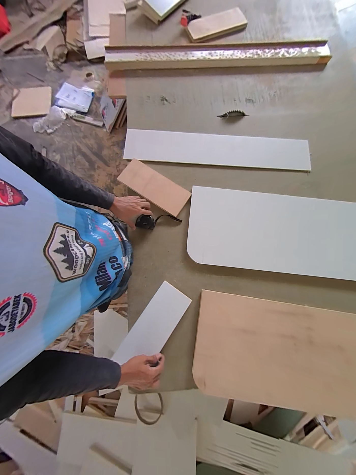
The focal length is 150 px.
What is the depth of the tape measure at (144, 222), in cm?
62.1
